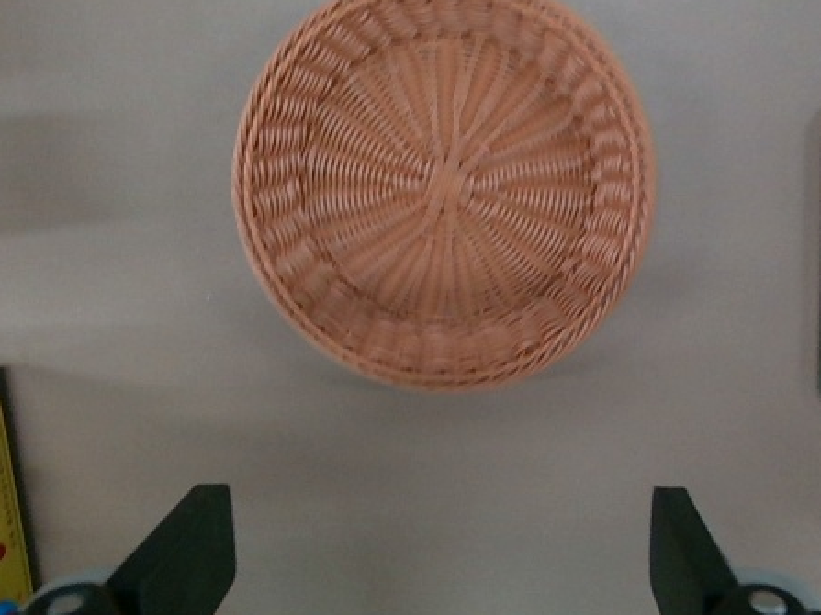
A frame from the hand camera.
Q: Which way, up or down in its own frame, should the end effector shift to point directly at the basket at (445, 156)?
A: up
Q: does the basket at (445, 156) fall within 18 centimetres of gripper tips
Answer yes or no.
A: no
